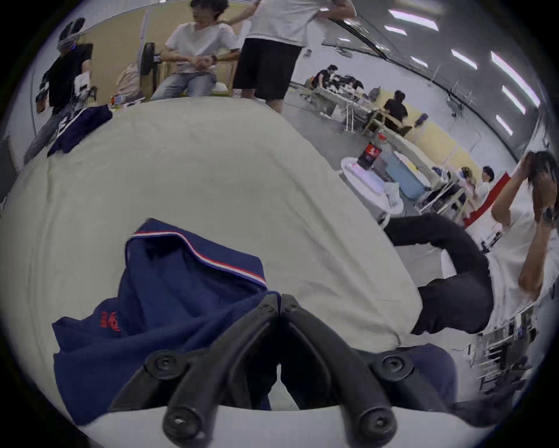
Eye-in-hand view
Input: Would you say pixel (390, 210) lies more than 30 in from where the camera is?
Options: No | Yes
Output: No
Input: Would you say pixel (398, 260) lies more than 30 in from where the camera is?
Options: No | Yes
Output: No
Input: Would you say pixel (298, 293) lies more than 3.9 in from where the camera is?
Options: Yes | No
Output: Yes
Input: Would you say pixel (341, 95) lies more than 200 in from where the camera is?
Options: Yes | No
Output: No
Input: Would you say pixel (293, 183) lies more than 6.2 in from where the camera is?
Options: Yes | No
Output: Yes
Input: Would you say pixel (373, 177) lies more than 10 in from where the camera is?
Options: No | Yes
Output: Yes
